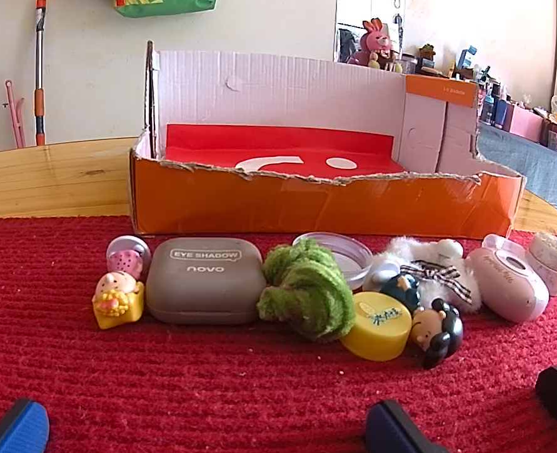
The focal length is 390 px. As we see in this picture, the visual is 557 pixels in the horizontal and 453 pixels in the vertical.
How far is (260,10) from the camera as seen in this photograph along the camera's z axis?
1220mm

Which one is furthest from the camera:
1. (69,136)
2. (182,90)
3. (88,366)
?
(69,136)

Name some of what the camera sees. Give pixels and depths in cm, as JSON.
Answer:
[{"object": "grey eye-shadow case", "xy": [206, 280], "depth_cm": 14.9}, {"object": "black-haired figurine", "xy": [437, 335], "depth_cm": 14.4}, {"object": "orange cardboard box", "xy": [325, 210], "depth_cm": 22.1}, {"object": "yellow baby figurine", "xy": [117, 301], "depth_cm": 13.5}, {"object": "yellow jar", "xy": [378, 326], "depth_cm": 14.5}]

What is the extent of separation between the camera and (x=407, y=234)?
0.830ft

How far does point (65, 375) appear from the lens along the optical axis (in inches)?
4.36

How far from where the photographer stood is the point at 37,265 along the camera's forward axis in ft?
0.562

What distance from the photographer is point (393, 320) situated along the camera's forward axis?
149mm

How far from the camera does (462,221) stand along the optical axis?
0.255 m

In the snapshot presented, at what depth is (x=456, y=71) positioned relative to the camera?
1.409m

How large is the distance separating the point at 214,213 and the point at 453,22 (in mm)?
1701

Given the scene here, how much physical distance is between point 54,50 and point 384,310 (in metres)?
1.382

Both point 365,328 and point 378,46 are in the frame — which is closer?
point 365,328

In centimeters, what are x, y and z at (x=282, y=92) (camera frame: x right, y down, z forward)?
(0.8, -14.4, 39.8)

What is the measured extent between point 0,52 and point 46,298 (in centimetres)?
137.8

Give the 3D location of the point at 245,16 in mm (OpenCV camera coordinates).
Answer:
(-82, -752, 1219)

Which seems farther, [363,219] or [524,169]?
[524,169]

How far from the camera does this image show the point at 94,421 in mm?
96

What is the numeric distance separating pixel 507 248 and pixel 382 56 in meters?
1.322
